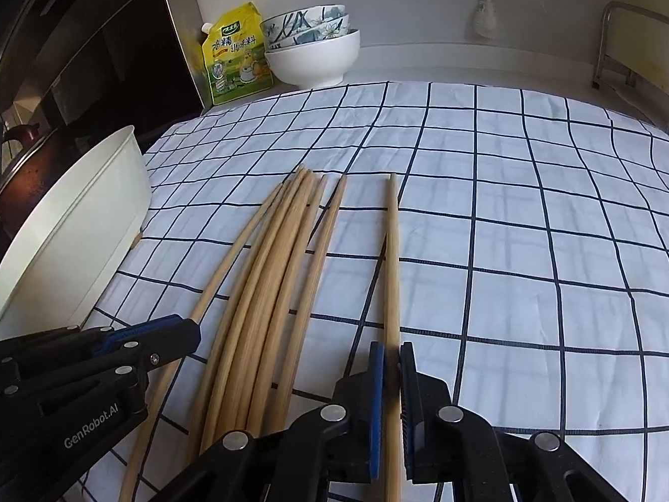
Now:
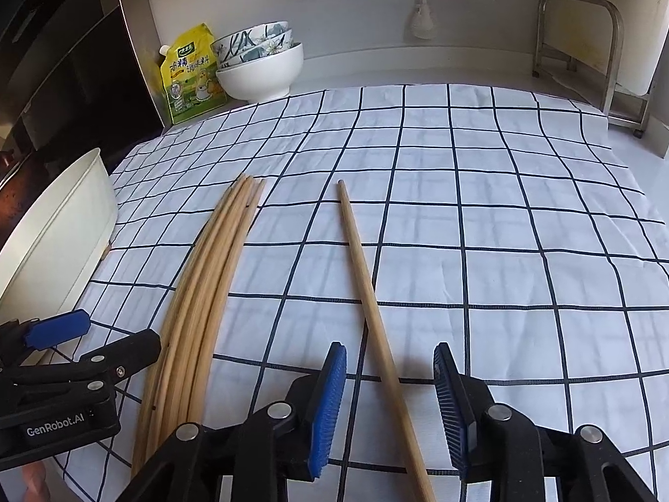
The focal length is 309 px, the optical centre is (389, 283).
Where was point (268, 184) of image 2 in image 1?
[331, 182]
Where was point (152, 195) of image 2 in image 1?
[191, 180]
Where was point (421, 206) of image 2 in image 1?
[509, 226]
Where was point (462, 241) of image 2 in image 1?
[555, 272]
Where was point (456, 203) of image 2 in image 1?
[545, 227]
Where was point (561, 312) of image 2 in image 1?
[646, 359]
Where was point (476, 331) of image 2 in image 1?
[571, 377]
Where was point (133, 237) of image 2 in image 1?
[168, 226]
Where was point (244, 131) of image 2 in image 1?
[297, 118]
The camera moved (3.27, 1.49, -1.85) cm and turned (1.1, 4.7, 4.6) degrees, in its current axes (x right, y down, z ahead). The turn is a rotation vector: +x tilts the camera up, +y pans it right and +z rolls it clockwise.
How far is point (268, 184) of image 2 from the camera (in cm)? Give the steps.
In image 1: (331, 182)
Lens distortion: too large to triangulate
Depth by eye ~ 22.5 cm
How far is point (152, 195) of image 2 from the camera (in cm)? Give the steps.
In image 1: (191, 180)
Lens distortion: too large to triangulate
Depth by eye ~ 25.3 cm
